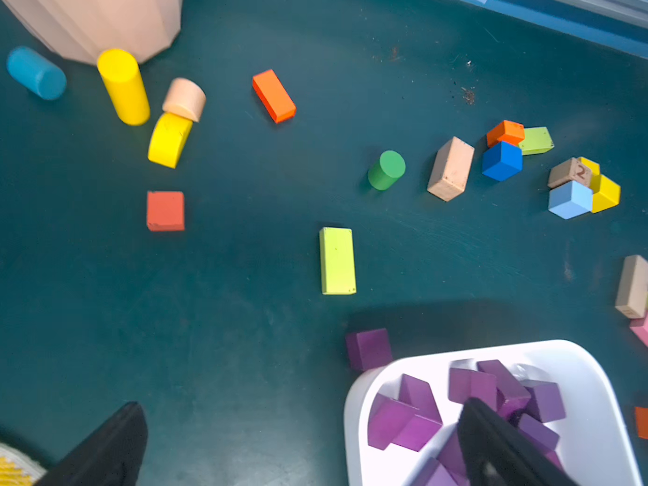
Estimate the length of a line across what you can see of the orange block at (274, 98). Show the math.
Actual span ~ 5.4 cm
Opposite edges: (260, 74), (287, 119)
Span in the image = sqrt((287 - 260)**2 + (119 - 74)**2) = 52 px
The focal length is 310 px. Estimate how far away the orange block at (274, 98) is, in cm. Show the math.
Distance from the camera = focal length * actual span / span in the image = 310 * 5.4 / 52 = 32.2 cm
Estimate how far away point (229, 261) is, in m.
0.291
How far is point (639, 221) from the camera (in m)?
0.440
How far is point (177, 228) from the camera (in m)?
0.281
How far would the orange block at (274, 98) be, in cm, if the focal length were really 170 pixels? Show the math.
Distance from the camera = focal length * actual span / span in the image = 170 * 5.4 / 52 = 17.7 cm
